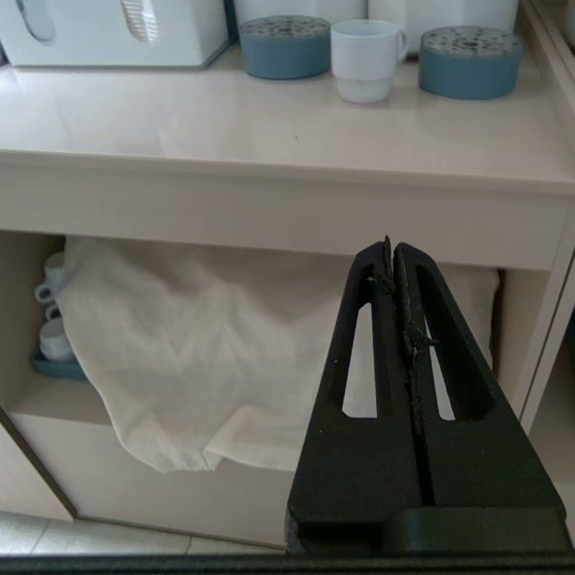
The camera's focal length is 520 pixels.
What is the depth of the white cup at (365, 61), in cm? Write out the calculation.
Actual span ≈ 7.4 cm
Endpoints: (331, 61), (400, 61)
Apparent span = 400 - 331 = 69 px
Depth = focal length · actual span / apparent span = 520 · 7.4 / 69 = 55.8 cm
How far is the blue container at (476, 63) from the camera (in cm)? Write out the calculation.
Actual span ≈ 11.0 cm
Endpoints: (419, 63), (519, 63)
Apparent span = 519 - 419 = 100 px
Depth = focal length · actual span / apparent span = 520 · 11.0 / 100 = 57.2 cm
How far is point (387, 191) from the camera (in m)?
0.474
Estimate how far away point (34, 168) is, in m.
0.516
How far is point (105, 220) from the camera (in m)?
0.550
